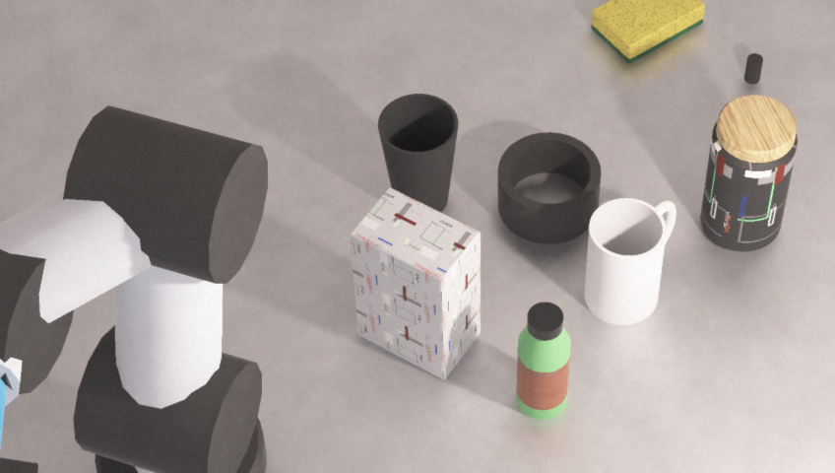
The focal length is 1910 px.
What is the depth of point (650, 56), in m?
1.90
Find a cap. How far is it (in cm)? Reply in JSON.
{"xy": [753, 68], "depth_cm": 186.0}
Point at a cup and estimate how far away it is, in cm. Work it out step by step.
Location: (419, 133)
Opposite edges: (382, 146), (453, 156)
Size in pixels = √((453 − 382)² + (156 − 146)²) = 72 px
True size ≈ 6.5 cm
Distance = focal length × true size ÷ size in pixels = 1910 × 6.5 ÷ 72 = 172.4 cm
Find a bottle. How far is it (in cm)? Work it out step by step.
Location: (543, 363)
Opposite edges: (517, 359), (569, 362)
Size in pixels = √((569 − 517)² + (362 − 359)²) = 52 px
True size ≈ 4.3 cm
Distance = focal length × true size ÷ size in pixels = 1910 × 4.3 ÷ 52 = 157.9 cm
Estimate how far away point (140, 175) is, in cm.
137.7
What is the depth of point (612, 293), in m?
1.67
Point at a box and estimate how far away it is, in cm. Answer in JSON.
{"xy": [417, 282], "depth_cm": 158.3}
